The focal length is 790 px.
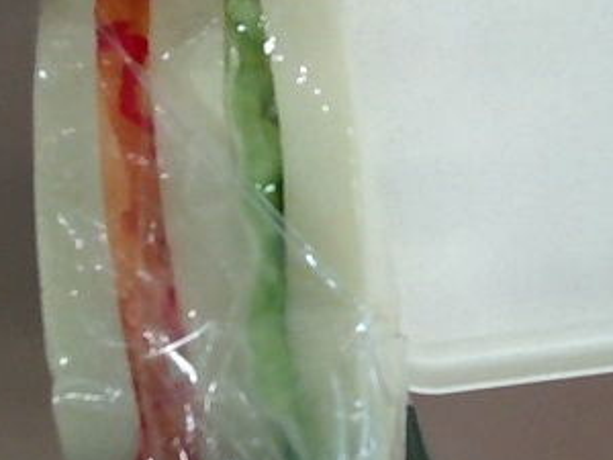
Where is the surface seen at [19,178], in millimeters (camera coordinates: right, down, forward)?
(-111, -20, 311)

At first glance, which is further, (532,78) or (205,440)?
(532,78)

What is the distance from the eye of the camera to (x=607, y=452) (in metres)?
0.370

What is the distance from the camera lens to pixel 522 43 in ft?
0.902

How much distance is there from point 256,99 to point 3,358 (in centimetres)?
27.5

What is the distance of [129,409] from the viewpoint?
11.2cm

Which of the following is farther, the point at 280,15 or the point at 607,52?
the point at 607,52

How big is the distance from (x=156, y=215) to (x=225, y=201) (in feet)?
0.033

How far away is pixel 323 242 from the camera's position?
4.60 inches

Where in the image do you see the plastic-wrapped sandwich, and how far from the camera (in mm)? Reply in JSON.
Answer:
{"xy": [211, 297], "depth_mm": 113}

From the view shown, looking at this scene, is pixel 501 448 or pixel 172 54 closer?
pixel 172 54

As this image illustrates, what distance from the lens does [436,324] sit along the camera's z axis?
13.09 inches

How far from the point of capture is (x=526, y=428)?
1.198 ft

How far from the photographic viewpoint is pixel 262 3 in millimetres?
125

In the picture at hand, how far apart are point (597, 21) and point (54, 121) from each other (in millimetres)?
215

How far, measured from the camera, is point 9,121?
11.78 inches

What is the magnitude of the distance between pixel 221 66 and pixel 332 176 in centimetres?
2.4

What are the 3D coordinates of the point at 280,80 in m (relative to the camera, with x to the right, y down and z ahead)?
(-0.004, -0.023, 0.121)
